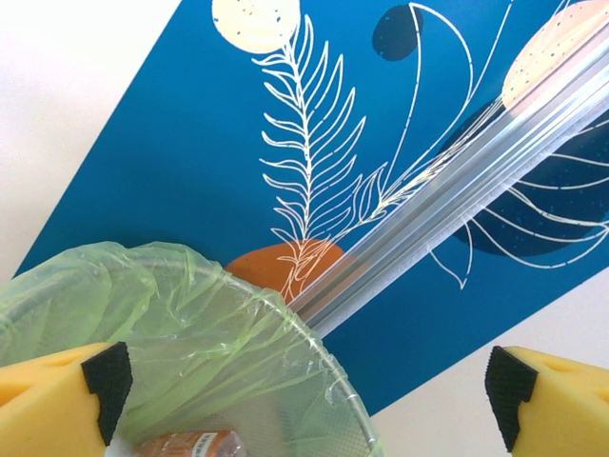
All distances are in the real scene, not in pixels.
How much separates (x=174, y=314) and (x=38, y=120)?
0.492ft

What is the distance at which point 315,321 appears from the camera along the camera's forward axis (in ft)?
1.37

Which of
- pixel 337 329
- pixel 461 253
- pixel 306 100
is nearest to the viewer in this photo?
pixel 306 100

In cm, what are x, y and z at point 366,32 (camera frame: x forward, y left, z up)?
(23.5, -4.1, 12.4)

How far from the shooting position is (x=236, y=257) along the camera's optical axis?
1.130 feet

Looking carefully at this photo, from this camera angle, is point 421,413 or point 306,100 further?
point 421,413

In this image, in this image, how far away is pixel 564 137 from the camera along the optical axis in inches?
12.15

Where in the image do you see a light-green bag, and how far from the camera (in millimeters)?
(171,314), 271 millimeters

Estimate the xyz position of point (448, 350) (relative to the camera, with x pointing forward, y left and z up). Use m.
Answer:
(0.322, -0.126, -0.106)

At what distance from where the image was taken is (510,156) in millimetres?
323

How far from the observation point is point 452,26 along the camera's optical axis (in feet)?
0.82

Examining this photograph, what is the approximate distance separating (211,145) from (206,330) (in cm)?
14.2

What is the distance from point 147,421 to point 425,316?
269 mm

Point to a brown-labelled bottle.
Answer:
(186, 444)

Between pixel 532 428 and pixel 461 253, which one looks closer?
pixel 532 428

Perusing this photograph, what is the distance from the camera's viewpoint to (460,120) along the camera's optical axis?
312 mm

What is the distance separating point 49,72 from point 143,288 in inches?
5.25

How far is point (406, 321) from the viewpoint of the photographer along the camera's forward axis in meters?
0.36

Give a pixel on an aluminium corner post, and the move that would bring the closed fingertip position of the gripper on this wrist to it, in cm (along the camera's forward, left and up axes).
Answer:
[447, 181], offset (25.0, -13.3, 7.7)

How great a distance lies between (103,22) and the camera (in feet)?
0.62
